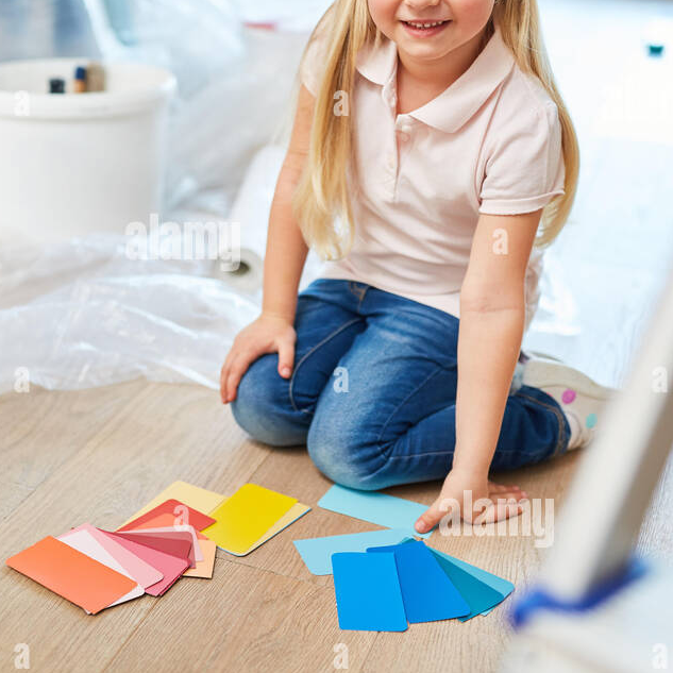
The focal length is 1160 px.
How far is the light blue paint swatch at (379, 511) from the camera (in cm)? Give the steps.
Endpoints: (325, 493), (417, 519)
True span ≈ 9.1 cm
Span in pixels = √((417 - 325)² + (519 - 493)²) = 96 px
Distance = focal length × true span / span in pixels = 1160 × 9.1 / 96 = 110.0 cm
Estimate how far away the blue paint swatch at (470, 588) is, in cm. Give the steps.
Endpoints: (431, 550), (513, 588)
True span ≈ 7.7 cm
Span in pixels = √((513 - 431)² + (588 - 550)²) = 90 px
Distance = focal length × true span / span in pixels = 1160 × 7.7 / 90 = 99.2 cm
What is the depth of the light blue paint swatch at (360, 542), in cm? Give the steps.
Endpoints: (296, 549), (412, 534)
True span ≈ 10.4 cm
Span in pixels = √((412 - 296)² + (549 - 534)²) = 117 px
Distance = focal length × true span / span in pixels = 1160 × 10.4 / 117 = 103.1 cm
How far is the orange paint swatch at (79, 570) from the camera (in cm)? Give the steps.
Endpoints: (27, 548), (120, 603)
True span ≈ 9.0 cm
Span in pixels = √((120 - 27)² + (603 - 548)²) = 108 px
Distance = focal length × true span / span in pixels = 1160 × 9.0 / 108 = 96.7 cm
